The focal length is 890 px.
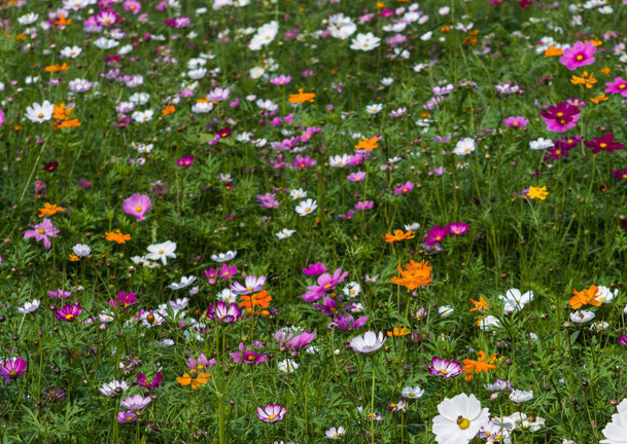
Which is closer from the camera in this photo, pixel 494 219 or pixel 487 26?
pixel 494 219

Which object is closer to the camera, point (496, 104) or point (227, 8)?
point (496, 104)

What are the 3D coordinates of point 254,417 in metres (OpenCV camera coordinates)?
(-0.13, 0.44, 2.01)

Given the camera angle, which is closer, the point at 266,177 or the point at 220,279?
the point at 220,279

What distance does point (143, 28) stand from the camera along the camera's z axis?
5.03m

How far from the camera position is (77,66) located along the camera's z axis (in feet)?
15.2

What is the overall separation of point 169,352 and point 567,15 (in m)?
3.20

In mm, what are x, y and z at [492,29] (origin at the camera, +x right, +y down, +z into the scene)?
(935, -1002, 4650)

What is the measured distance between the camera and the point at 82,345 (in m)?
2.31

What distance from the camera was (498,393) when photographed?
1.70 m

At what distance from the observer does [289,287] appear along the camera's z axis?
2.74 m

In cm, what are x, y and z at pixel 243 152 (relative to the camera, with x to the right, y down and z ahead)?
(-27, -27, 362)

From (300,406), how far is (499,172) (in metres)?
1.49

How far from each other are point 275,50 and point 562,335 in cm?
296

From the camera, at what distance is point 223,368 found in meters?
1.85

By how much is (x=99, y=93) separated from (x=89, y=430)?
2384 mm

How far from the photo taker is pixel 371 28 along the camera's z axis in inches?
189

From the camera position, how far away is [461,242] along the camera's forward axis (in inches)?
112

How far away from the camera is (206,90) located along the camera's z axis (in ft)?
13.9

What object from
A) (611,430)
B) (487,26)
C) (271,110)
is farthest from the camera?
(487,26)

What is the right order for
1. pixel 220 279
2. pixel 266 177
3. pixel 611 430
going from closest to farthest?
1. pixel 611 430
2. pixel 220 279
3. pixel 266 177

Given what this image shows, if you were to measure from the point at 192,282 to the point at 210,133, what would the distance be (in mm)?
1047

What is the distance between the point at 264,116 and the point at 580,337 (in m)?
1.91
